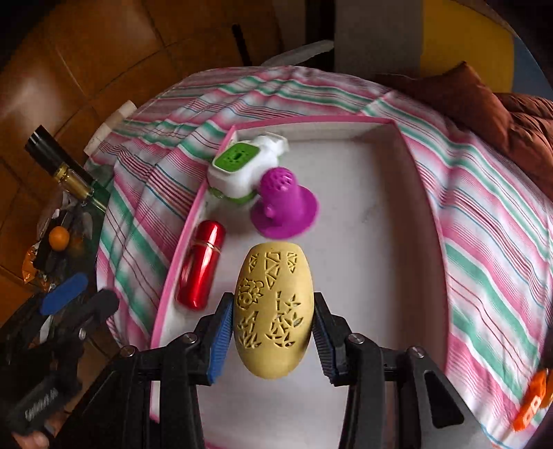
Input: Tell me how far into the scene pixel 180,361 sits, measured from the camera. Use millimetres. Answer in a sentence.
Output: Pixel 180,361 lies at roughly 61 millimetres from the camera.
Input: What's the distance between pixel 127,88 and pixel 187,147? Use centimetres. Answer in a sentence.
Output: Pixel 127,88 and pixel 187,147 sit about 68.1 centimetres from each other.
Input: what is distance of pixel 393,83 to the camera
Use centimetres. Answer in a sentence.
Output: Pixel 393,83 has a depth from the camera of 25.7 centimetres.
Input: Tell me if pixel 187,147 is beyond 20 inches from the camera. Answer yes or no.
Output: no
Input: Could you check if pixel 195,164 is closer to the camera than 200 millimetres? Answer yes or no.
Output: no
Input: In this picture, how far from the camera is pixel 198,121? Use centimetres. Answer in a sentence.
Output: Pixel 198,121 lies at roughly 31.7 centimetres from the camera.
